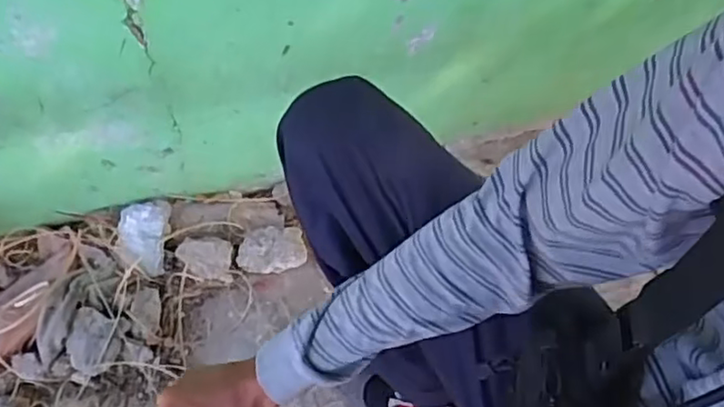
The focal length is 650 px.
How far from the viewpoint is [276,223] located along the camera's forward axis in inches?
41.91

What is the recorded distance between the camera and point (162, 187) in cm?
102.6

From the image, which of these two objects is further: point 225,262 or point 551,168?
point 225,262

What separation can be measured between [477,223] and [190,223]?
657 mm

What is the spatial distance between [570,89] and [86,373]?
863 mm

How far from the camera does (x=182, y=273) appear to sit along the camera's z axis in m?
1.012

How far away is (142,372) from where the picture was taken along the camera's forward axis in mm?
956

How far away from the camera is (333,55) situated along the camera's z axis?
2.816ft

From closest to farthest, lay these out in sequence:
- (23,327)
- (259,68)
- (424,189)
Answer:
1. (424,189)
2. (259,68)
3. (23,327)

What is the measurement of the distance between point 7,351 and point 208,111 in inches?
17.75

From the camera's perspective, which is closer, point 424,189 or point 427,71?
point 424,189

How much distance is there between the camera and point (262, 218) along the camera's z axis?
1.054 metres

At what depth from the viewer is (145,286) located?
100.9 centimetres

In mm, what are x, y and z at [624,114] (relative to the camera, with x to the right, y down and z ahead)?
(156, -53, 387)

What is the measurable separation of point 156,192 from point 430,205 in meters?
0.582

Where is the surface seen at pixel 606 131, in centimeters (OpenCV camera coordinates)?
(15.1, -4.5, 40.0)

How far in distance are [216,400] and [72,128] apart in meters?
0.473

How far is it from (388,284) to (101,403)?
2.011ft

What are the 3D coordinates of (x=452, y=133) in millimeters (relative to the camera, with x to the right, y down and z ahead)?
(151, -117, 1079)

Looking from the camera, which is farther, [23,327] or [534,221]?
[23,327]

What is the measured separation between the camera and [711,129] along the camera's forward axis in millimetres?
317

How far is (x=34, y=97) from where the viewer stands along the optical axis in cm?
79.1

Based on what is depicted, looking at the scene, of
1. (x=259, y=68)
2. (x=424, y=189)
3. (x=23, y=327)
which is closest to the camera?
(x=424, y=189)
